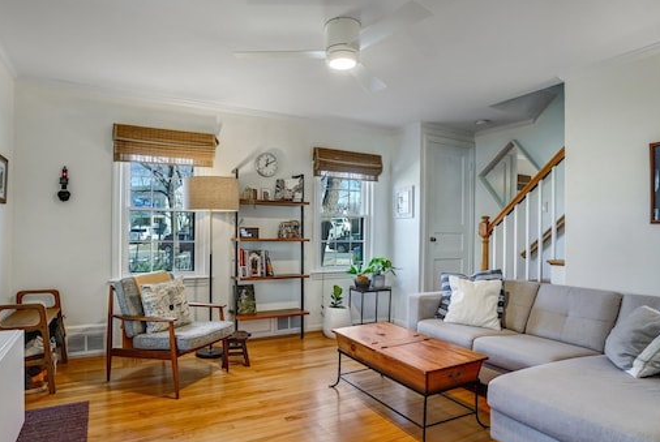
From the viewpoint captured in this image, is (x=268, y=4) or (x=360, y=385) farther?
(x=360, y=385)

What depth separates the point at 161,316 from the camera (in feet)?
10.6

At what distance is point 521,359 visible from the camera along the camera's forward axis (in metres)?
2.66

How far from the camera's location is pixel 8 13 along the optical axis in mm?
2480

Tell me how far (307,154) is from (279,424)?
10.3 ft

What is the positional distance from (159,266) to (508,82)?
374cm

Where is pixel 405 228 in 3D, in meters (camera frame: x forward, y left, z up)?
(5.21, -0.93, -0.10)

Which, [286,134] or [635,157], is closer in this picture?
[635,157]

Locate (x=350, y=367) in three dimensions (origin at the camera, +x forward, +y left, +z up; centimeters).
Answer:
(367, -17, -131)

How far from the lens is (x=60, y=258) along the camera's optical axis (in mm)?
3646

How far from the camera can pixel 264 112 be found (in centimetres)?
459

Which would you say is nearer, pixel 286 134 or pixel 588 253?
pixel 588 253

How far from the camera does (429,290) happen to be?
5090 millimetres

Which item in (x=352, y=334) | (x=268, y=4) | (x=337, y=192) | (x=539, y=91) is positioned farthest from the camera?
(x=337, y=192)

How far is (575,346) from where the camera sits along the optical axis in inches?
111

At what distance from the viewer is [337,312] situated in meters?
4.68

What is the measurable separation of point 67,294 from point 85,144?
1.40 metres

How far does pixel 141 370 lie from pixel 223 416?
1.23 meters

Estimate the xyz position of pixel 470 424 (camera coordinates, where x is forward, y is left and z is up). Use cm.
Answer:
(264, -89, -129)

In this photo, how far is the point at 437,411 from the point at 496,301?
1037mm

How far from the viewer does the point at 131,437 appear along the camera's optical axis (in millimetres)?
2354

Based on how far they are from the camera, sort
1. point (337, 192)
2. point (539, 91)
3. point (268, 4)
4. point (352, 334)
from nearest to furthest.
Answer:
point (268, 4)
point (352, 334)
point (539, 91)
point (337, 192)

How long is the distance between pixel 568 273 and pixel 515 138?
218 centimetres
